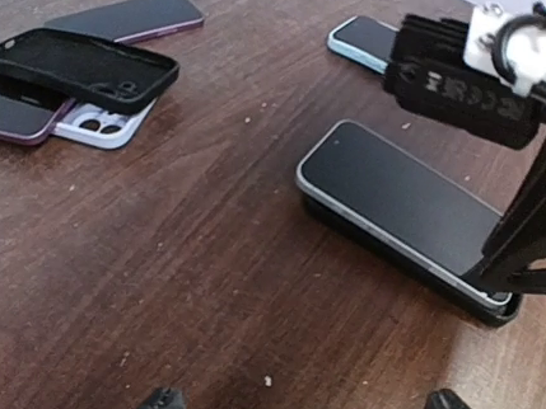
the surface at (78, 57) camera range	0.294 metres.
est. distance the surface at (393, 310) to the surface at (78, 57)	0.284 metres.
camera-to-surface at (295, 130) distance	0.302 metres.
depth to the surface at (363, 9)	0.447 metres.
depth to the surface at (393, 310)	0.223 metres.
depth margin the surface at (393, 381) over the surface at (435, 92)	0.078 metres.
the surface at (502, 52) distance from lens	0.102 metres.
